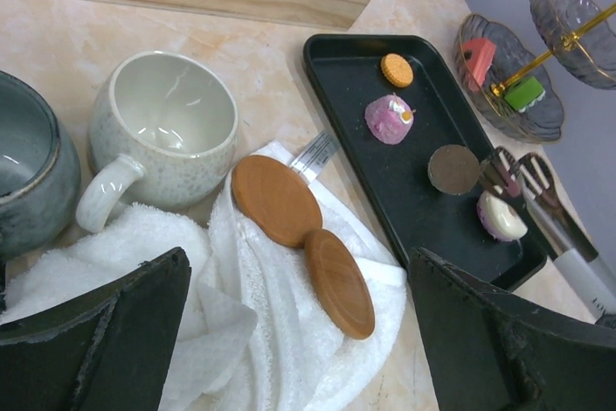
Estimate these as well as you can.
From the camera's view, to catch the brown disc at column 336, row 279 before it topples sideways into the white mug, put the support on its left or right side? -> Left
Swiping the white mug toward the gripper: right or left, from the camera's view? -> Right
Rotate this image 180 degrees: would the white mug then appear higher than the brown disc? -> No
